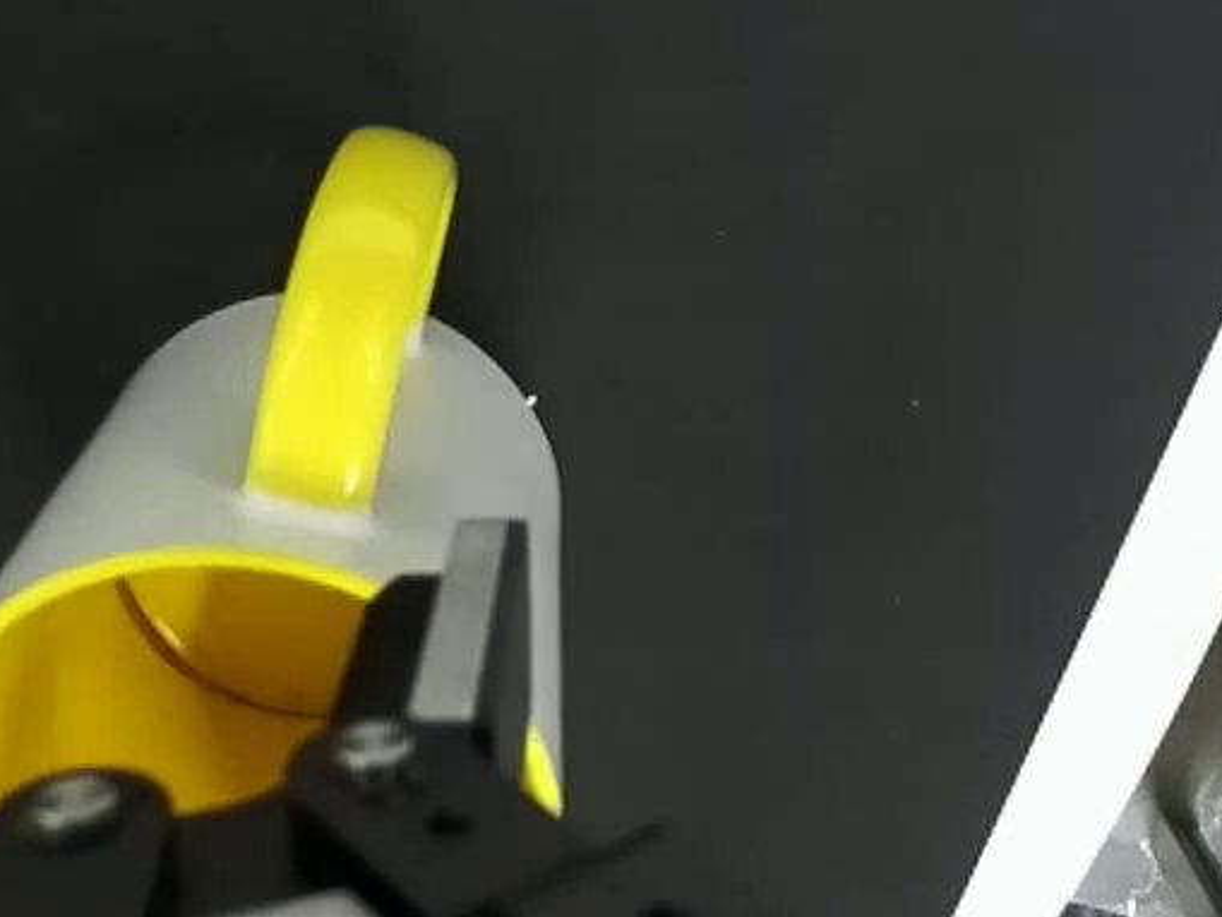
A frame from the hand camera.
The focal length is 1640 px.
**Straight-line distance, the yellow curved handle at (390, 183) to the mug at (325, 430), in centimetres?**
3.6 centimetres

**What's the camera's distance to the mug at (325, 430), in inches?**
7.7 inches

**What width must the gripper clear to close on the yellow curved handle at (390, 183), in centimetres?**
1.6 centimetres

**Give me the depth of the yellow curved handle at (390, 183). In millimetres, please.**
213 millimetres

